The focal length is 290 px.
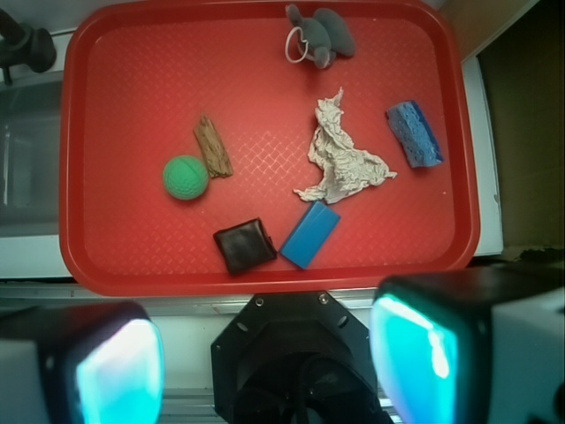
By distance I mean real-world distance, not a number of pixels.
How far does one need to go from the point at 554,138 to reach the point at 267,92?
26.8 centimetres

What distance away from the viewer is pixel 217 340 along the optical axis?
0.267 m

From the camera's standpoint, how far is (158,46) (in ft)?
0.972

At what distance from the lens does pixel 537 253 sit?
0.257 metres

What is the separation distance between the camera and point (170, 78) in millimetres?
294

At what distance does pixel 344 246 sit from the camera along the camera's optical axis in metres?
0.287

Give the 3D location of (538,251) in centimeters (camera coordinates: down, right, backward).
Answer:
(3.4, 25.8, -25.6)

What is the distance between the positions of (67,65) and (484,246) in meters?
0.474

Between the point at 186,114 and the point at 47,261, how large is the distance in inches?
8.15

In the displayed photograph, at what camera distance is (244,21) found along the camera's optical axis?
0.981ft

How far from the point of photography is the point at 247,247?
0.269 meters

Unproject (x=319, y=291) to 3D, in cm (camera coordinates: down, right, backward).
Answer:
(7.1, 4.8, -27.4)

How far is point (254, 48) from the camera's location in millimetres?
297

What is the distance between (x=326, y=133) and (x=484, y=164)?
0.179 m

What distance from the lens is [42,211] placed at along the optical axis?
0.286 m

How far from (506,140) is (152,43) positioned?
38.6 cm

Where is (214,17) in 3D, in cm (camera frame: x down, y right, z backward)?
(-21.0, -5.7, -29.7)

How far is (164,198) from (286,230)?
124mm
